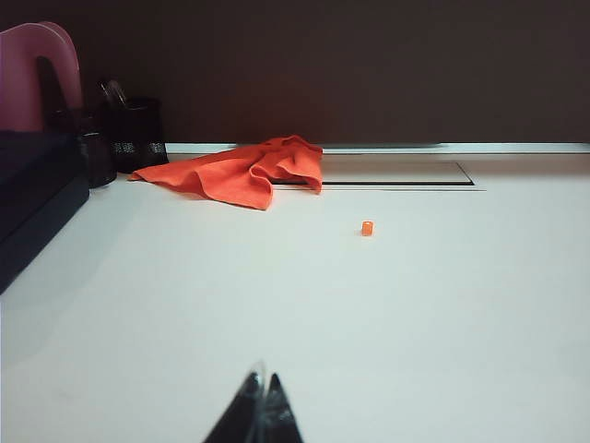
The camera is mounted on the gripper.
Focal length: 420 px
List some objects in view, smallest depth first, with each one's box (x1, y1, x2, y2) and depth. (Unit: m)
1. small orange cylinder: [361, 221, 373, 236]; 0.467 m
2. pink plastic object: [0, 22, 82, 131]; 0.555 m
3. orange cloth: [129, 135, 323, 210]; 0.593 m
4. black mesh pen holder: [100, 97, 168, 174]; 0.629 m

